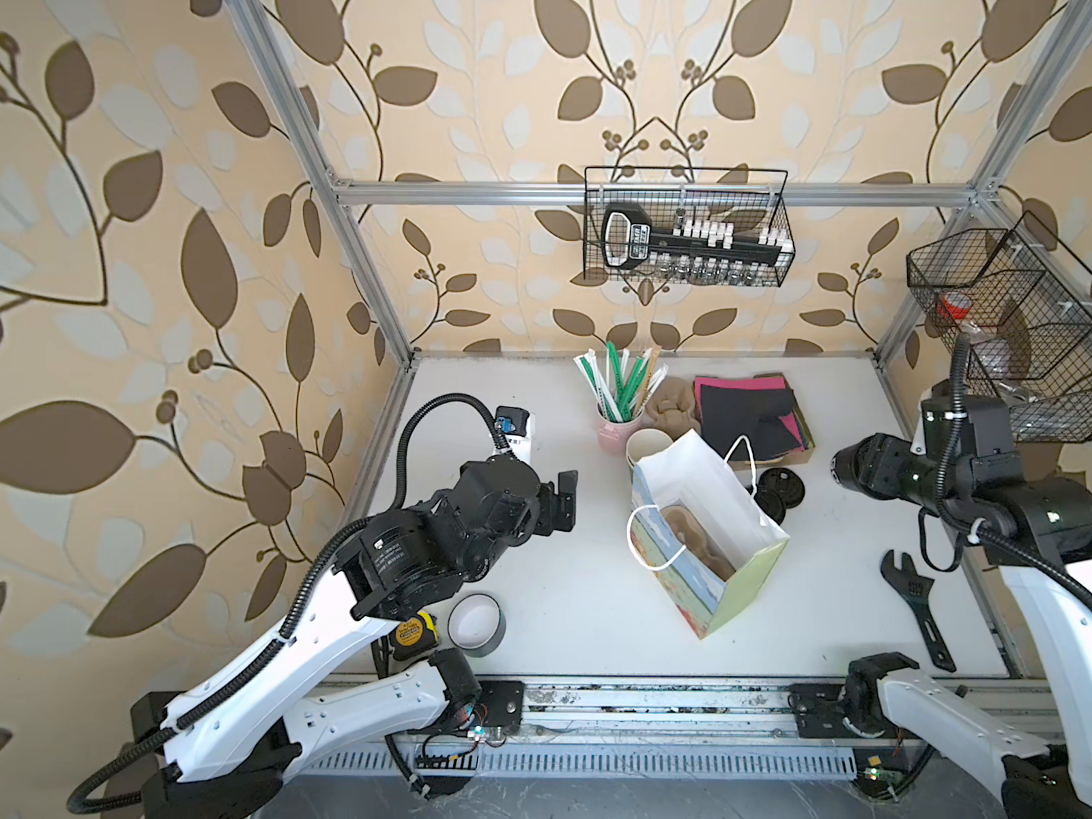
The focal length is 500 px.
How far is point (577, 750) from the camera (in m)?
0.723
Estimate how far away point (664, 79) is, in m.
0.806
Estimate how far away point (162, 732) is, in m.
0.385
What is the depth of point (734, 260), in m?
0.873
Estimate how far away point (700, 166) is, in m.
0.906
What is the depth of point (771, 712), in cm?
76.2
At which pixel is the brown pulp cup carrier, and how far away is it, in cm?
(690, 531), 90.5 cm
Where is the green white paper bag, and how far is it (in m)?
(711, 541), 0.876 m
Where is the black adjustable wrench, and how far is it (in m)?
(916, 588), 0.858 m
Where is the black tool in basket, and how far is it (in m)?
(628, 238), 0.857 m
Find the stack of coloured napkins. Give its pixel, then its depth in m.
(742, 418), 1.019 m
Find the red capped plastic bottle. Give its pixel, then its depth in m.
(954, 304), 0.889 m
